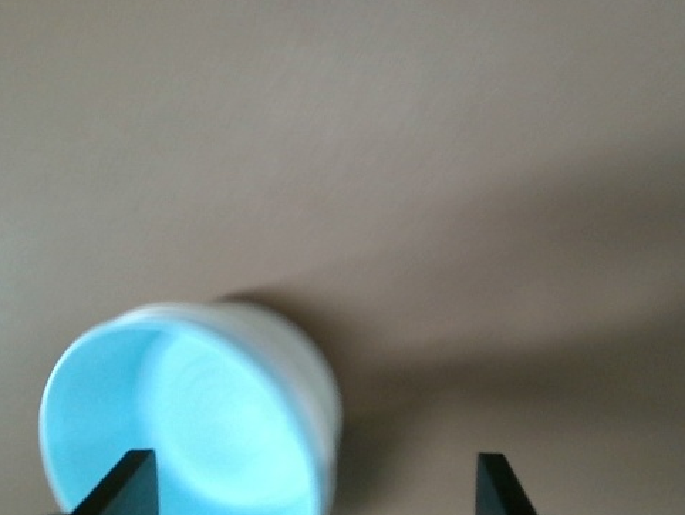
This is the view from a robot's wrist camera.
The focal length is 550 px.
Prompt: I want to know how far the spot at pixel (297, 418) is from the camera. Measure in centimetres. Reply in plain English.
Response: The spot at pixel (297, 418) sits 20.9 centimeters from the camera.

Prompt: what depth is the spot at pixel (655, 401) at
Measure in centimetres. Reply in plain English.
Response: The range from the camera to the spot at pixel (655, 401) is 20.8 centimeters.

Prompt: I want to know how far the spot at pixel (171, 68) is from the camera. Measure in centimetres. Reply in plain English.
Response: The spot at pixel (171, 68) is at a depth of 24.2 centimeters.

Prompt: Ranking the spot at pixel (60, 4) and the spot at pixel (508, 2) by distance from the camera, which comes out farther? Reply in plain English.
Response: Looking at the spot at pixel (60, 4) and the spot at pixel (508, 2), the one further back is the spot at pixel (60, 4).

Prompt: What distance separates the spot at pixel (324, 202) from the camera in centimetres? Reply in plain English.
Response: The depth of the spot at pixel (324, 202) is 23.3 centimeters.

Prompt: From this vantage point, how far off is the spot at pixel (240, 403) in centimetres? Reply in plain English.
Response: Along the camera's viewing axis, the spot at pixel (240, 403) is 24.3 centimeters out.

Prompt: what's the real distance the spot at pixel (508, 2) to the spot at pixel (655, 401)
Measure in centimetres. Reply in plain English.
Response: The 3D distance between the spot at pixel (508, 2) and the spot at pixel (655, 401) comes to 16.2 centimeters.

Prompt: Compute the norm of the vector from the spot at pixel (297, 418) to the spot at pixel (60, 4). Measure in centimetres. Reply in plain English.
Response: distance from the spot at pixel (297, 418) to the spot at pixel (60, 4) is roughly 21.2 centimeters

